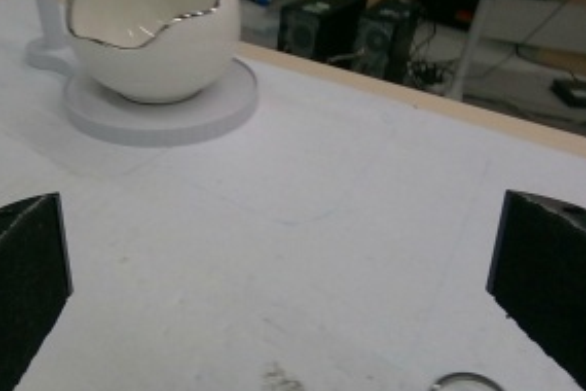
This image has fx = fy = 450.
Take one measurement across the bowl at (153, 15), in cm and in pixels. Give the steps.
True size: about 12.4 cm
Edges: (72, 42), (240, 12)
Apparent size = sqrt((240 - 72)^2 + (42 - 12)^2) = 171 px
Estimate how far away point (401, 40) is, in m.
1.70
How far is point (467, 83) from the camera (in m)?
1.90
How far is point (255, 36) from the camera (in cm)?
240.3
